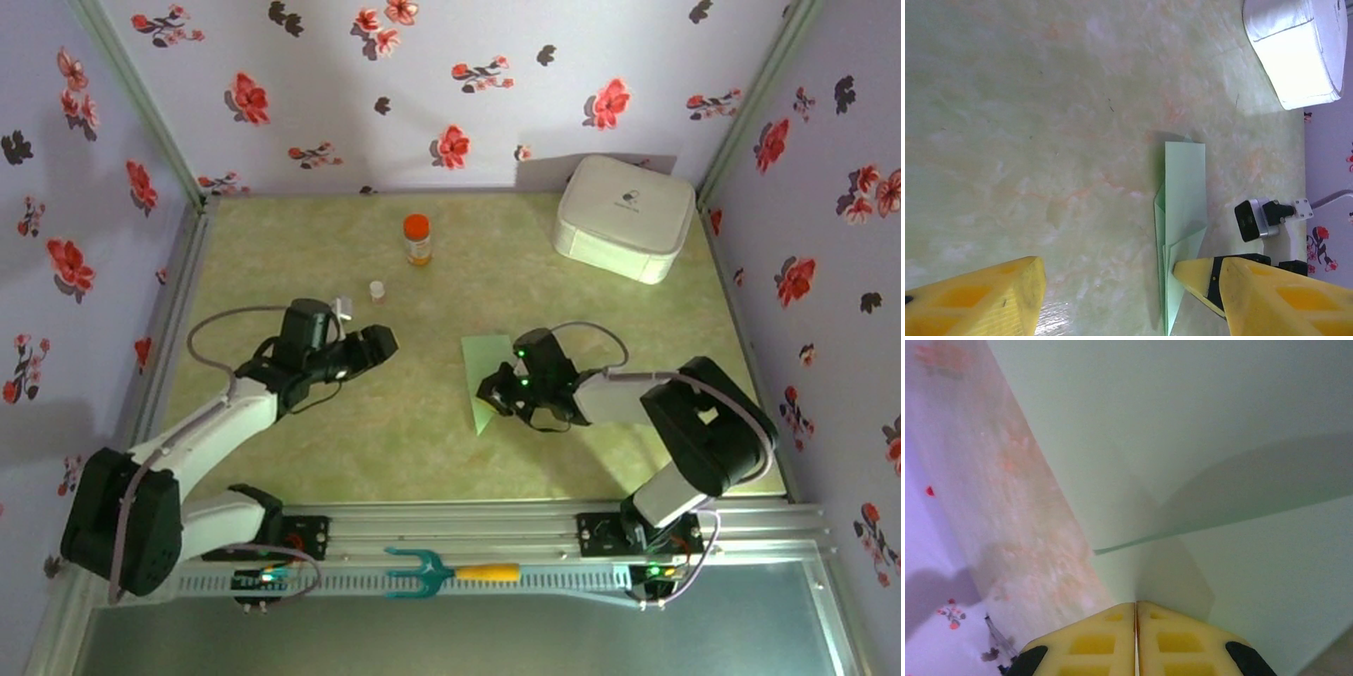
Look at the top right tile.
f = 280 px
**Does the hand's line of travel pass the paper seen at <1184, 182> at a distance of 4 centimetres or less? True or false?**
false

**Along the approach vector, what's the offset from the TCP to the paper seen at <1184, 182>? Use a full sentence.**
The forward offset of the paper seen at <1184, 182> from the gripper's fingertips along the gripper's axis is 180 millimetres.

